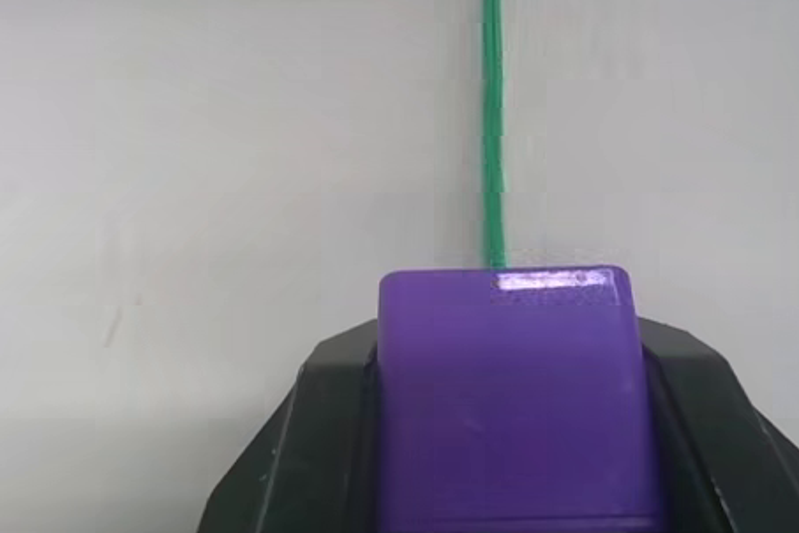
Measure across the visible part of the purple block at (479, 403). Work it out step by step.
Actual size ≈ 2.8 cm
Endpoints: (384, 406), (646, 399)
Apparent size = √((646 − 384)² + (406 − 399)²) = 262 px
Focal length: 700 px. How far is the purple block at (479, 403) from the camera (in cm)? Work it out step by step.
Distance = focal length × actual size / apparent size = 700 × 2.8 / 262 = 7.5 cm
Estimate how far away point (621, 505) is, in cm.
6.9
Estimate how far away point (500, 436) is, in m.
0.071
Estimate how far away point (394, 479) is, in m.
0.073
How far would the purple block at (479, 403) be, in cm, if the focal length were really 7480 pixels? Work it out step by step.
Distance = focal length × actual size / apparent size = 7480 × 2.8 / 262 = 79.9 cm
